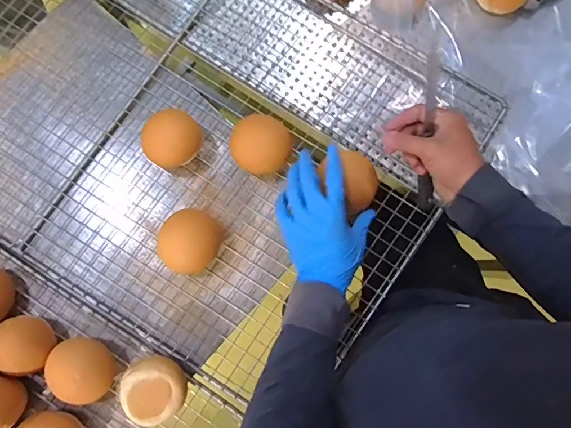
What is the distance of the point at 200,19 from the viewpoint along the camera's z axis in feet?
2.011

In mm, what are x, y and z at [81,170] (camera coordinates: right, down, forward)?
(-281, -59, 581)

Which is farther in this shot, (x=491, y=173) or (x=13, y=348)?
(x=13, y=348)

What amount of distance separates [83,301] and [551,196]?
2.133 feet

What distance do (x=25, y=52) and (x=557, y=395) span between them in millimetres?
729

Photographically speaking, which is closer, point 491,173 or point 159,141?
point 491,173

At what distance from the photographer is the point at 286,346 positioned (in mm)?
442

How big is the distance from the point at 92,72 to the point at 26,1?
49.2 cm

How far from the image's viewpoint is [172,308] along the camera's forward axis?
561 mm

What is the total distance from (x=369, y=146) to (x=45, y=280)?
47.5 centimetres

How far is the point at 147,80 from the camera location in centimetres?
59.3

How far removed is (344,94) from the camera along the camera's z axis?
60.8 centimetres

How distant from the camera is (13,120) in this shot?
23.26 inches

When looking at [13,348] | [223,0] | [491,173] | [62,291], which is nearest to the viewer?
[491,173]

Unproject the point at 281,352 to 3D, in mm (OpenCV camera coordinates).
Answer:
(-4, 145, 443)

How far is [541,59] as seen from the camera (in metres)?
0.618

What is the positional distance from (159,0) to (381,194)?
42.8 cm

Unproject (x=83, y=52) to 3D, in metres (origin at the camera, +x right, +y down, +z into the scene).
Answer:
(-0.292, -0.234, 0.609)

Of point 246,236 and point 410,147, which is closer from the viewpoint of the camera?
point 410,147

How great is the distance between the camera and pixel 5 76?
598mm

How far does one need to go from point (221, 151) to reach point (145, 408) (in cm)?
34.0

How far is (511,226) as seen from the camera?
16.86 inches

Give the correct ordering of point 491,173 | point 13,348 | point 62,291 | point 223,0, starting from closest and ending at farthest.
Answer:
1. point 491,173
2. point 13,348
3. point 62,291
4. point 223,0
